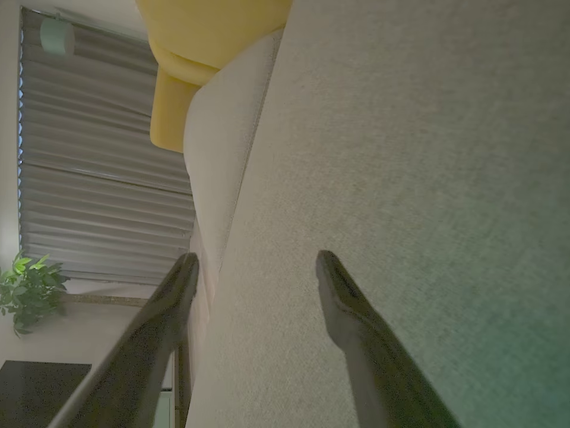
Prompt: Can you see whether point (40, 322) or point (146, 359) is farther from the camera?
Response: point (40, 322)

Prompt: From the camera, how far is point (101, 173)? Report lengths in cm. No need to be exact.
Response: 335

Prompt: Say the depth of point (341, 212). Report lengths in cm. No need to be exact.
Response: 18

